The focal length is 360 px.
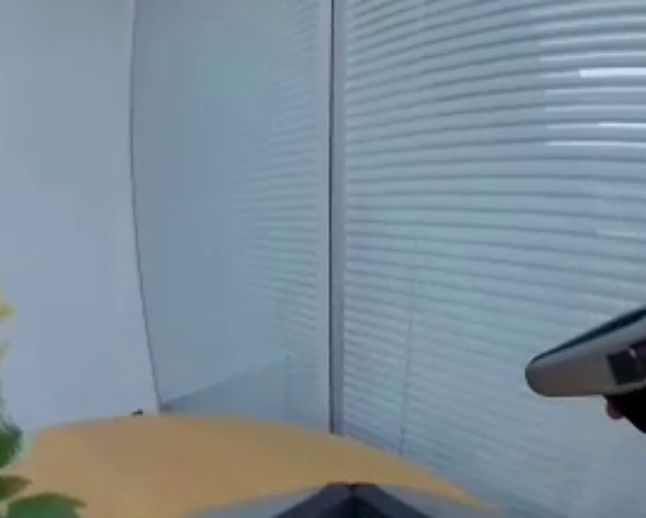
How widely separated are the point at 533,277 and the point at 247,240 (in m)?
0.627

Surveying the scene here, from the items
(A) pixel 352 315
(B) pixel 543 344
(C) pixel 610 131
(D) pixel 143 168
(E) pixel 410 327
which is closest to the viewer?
(C) pixel 610 131

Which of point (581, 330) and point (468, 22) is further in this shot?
point (468, 22)

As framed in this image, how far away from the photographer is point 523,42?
16.54 inches

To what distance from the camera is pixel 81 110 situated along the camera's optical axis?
4.425 ft

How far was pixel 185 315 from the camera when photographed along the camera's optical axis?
1186 mm

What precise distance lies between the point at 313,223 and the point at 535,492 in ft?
1.992

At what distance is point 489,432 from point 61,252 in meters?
1.632

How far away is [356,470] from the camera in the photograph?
45.1 cm

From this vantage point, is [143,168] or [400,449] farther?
[143,168]

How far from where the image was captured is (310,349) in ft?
2.423

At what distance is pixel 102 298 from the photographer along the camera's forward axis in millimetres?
1458

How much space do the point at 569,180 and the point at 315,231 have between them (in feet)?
1.427

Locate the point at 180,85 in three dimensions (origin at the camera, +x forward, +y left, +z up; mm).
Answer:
(1065, 439, 540)

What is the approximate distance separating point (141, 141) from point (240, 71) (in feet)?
2.297

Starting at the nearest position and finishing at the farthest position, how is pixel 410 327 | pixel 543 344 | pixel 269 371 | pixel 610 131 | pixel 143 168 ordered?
pixel 610 131 → pixel 543 344 → pixel 410 327 → pixel 269 371 → pixel 143 168

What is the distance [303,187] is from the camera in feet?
2.342

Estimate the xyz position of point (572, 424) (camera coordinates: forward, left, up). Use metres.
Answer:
(0.408, -0.347, -0.223)

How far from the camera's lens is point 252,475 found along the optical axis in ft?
1.443

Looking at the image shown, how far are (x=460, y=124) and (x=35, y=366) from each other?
1780mm

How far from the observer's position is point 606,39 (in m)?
0.347

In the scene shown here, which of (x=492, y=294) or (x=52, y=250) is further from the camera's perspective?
(x=52, y=250)

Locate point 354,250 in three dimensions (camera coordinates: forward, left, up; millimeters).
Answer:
(658, -56, 16)
